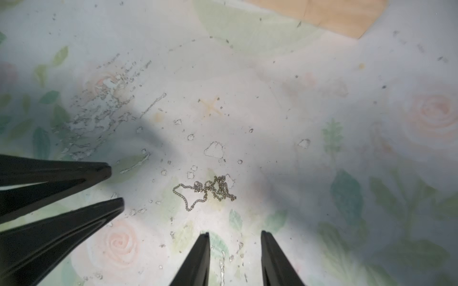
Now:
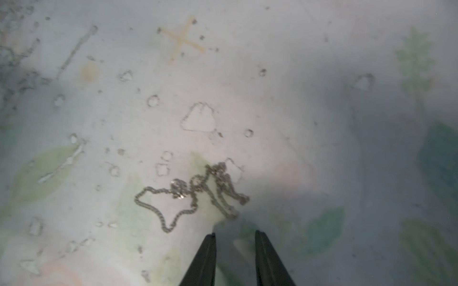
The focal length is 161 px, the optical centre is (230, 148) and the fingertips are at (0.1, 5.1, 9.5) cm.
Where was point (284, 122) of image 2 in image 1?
[259, 158]
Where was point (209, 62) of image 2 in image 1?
[223, 121]
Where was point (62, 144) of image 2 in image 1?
[137, 153]
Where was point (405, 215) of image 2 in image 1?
[321, 219]
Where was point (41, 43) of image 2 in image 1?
[135, 98]
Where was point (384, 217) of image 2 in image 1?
[309, 218]
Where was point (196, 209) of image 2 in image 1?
[206, 200]
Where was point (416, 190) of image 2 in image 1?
[328, 205]
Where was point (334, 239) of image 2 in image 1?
[280, 227]
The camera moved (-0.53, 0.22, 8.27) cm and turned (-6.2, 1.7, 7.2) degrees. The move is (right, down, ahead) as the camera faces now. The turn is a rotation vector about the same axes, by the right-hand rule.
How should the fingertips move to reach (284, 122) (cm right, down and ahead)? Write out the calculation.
Match in image 1: (259, 158)
Lens distortion: small
Without the rotation = (259, 158) rotated by (6.2, -1.7, -7.2) degrees = (254, 137)
Shift in x = 254 - 284 = -30 px
Pixels from centre = 254 - 230 = 24 px
Depth = (focal length * move right - pixels from centre * move ahead) / shift = (161 * (-0.53) - 24 * 8.27) / (-30) = (-85.33 - 198.48) / (-30) = -283.81 / (-30) = 9.5 cm
Right of the camera = (x - centre x) * depth / focal length = (284 - 230) * 9.5 / 161 = 3.2 cm
Down from the camera = (y - centre y) * depth / focal length = (122 - 148) * 9.5 / 161 = -1.5 cm
Offset = (right, down, depth) - fingertips = (3.2, -1.5, 9.5) - (0.1, 5.1, 9.5) = (3.1, -6.6, 0.0) cm
Is that point where the fingertips would close? no
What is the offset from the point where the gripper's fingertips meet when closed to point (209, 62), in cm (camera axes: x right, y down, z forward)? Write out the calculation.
Match in image 1: (223, 121)
Lens distortion: small
Without the rotation = (223, 121) rotated by (6.2, -1.7, -7.2) degrees = (213, 104)
Shift in y = 104 - 62 = 42 px
Pixels from centre = 104 - 148 = -44 px
Depth = (focal length * move down - pixels from centre * move ahead) / shift = (161 * 0.22 - (-44) * 8.27) / 42 = (35.42 - (-363.88)) / 42 = 399.3 / 42 = 9.5 cm
Right of the camera ~ -1.3 cm
Down from the camera ~ -4.8 cm
Offset = (right, down, depth) - fingertips = (-1.3, -4.8, 9.5) - (0.1, 5.1, 9.5) = (-1.4, -9.9, 0.0) cm
Is that point where the fingertips would close? no
